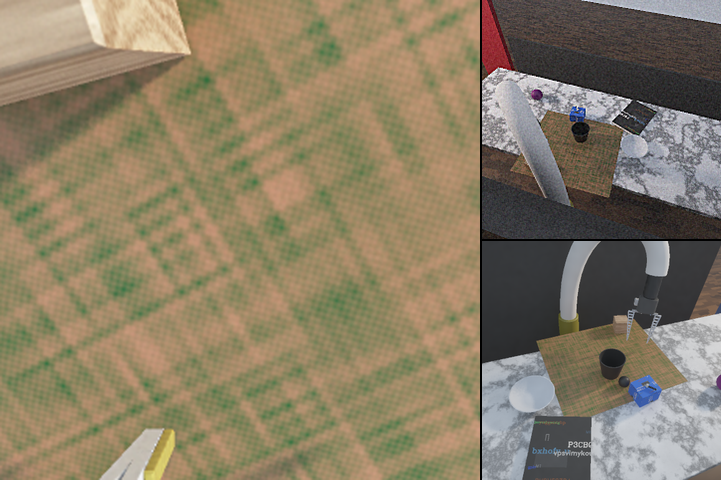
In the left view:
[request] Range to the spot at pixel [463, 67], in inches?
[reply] 5.0 in
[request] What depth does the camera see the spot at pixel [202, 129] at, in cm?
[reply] 14.1 cm
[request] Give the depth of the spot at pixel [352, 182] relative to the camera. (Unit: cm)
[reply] 13.9 cm
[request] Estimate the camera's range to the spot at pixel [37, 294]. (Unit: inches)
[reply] 6.4 in
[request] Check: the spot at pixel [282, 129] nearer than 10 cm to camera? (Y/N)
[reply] N
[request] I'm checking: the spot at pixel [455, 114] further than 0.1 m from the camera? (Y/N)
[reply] Y
